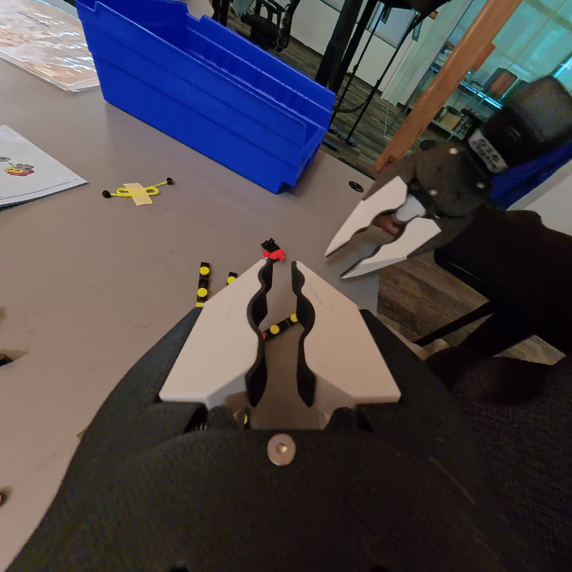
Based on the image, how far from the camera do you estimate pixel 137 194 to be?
252 millimetres

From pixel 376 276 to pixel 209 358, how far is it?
0.294 metres

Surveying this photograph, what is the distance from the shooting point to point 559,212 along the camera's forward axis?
83.97 inches

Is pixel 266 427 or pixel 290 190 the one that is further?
pixel 290 190

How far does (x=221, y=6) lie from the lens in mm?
2910

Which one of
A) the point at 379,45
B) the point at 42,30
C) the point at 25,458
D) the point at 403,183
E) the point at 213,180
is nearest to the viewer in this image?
the point at 25,458

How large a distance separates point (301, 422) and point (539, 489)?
148 mm

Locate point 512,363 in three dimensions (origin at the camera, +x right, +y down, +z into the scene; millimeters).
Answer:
(221, 76, 235)

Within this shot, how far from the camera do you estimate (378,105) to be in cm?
447.5

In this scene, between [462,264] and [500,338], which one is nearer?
[462,264]

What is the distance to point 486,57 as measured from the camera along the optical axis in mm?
4030

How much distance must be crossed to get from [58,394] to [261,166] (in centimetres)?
30.6

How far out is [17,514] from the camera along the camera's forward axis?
11.3 cm

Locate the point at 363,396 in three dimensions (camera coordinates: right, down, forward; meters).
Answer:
(0.021, 0.030, 0.064)

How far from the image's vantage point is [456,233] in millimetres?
230

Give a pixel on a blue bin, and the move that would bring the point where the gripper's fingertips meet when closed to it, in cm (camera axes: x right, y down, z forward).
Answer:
(197, 93), offset (-10.2, -21.0, 12.7)

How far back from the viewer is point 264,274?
0.124 meters

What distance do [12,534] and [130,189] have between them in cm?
26.1
